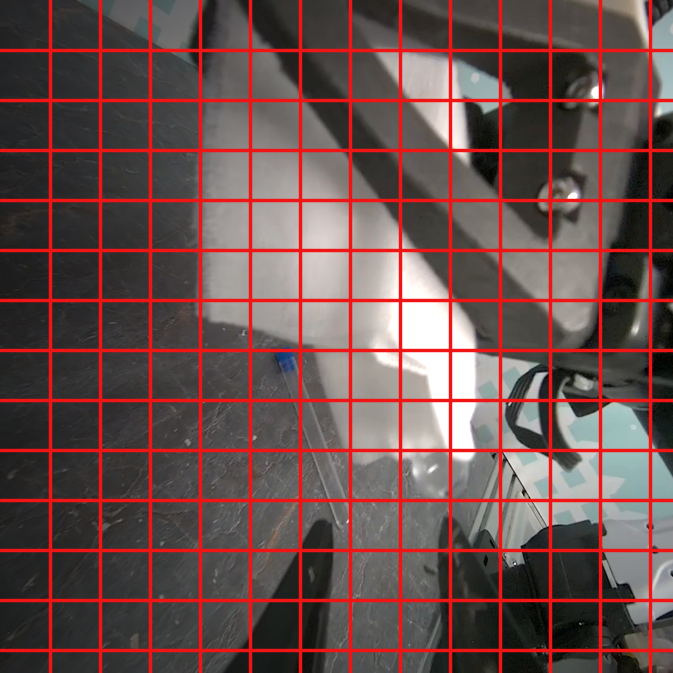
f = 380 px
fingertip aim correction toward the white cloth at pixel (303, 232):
Left by 1.4 cm; up by 7.2 cm.
